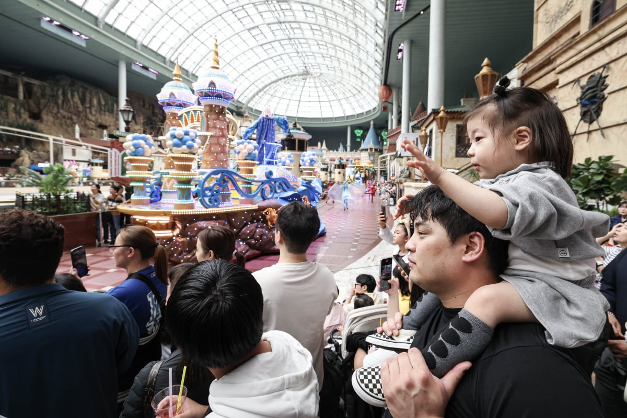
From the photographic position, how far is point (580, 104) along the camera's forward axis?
221 inches

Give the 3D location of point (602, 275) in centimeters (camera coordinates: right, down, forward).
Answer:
(195, 45, 203)

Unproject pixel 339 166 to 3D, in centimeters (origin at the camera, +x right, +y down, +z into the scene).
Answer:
(310, -494, 3534)

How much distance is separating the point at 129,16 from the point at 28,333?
28337 millimetres

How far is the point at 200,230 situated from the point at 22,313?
4.88 m

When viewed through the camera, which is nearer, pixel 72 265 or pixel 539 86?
pixel 72 265

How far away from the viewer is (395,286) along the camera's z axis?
1.87m

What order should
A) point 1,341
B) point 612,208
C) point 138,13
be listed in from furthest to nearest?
point 138,13 → point 612,208 → point 1,341

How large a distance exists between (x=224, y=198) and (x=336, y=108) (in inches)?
1977

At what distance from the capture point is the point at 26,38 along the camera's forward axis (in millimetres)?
19797

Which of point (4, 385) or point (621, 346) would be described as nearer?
point (4, 385)

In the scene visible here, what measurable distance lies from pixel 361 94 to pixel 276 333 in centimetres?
5101

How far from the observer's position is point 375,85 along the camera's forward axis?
39.4 metres

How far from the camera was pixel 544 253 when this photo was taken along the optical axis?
2.70ft

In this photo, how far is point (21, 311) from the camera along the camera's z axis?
1186mm

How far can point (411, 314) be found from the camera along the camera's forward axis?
1229 mm

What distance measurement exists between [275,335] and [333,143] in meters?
62.5

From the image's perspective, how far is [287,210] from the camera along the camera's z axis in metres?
2.01

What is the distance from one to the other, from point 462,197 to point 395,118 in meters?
32.8

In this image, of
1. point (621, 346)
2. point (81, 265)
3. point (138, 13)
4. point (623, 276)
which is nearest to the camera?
point (621, 346)

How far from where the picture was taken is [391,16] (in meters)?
15.3

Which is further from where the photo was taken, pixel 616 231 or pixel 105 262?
pixel 105 262

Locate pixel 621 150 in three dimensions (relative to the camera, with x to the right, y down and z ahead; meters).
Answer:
(4.91, -0.94, 4.79)
